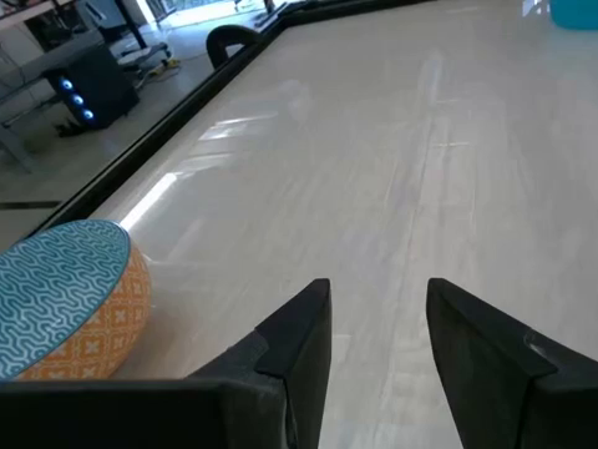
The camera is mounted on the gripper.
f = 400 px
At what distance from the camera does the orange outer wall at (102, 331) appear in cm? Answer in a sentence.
The orange outer wall at (102, 331) sits 20.4 cm from the camera.
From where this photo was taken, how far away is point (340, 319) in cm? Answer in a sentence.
The z-distance from the camera to point (340, 319) is 22.7 cm.
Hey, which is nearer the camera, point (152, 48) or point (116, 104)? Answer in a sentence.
Between point (152, 48) and point (116, 104), the one that comes first in depth is point (116, 104).
